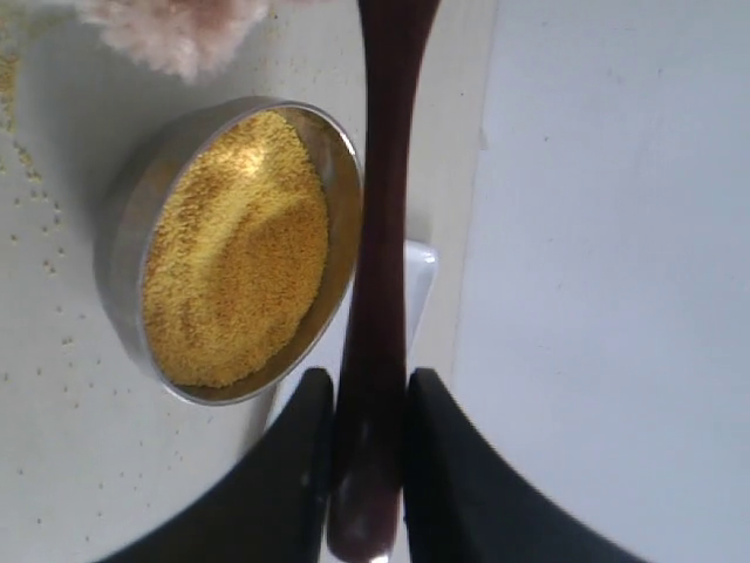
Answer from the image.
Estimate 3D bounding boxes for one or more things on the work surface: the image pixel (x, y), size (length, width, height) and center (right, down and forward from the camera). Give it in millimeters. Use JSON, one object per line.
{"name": "metal bowl", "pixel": [129, 217], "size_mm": [138, 135, 62], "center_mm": [-74, -20, 275]}

